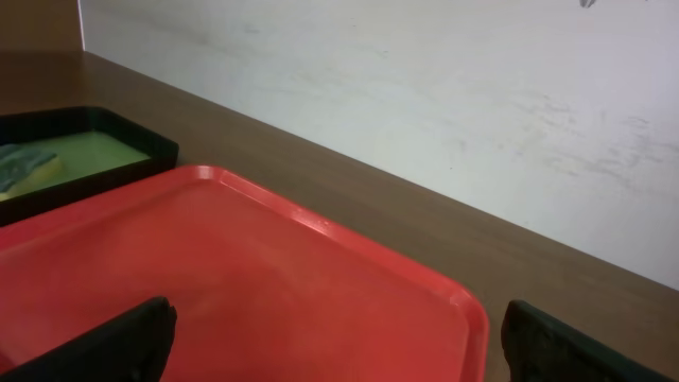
- the surface at (99,344) camera distance: 2.6 inches
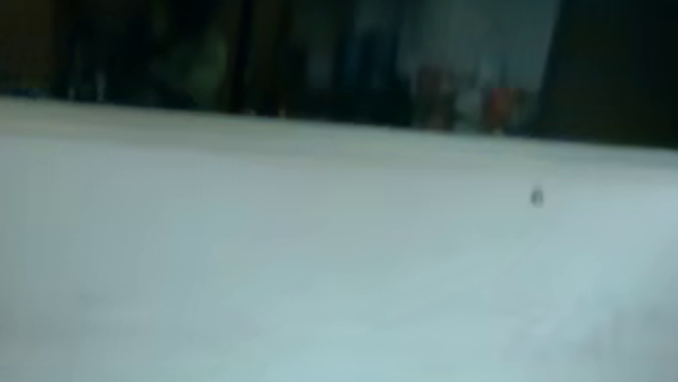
- the surface at (666,282) camera distance: 38.4 inches
